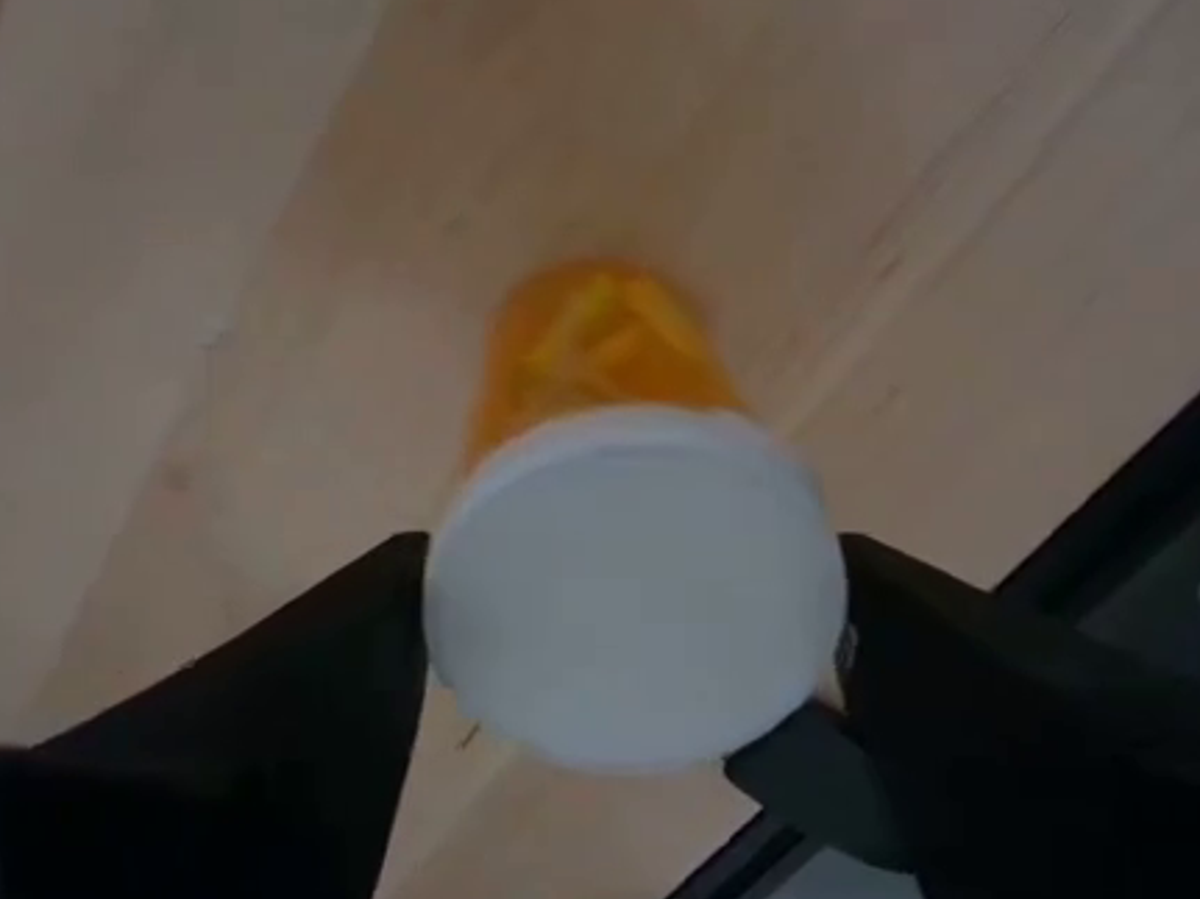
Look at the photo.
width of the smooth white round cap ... 4.3 cm
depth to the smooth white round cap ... 9.1 cm
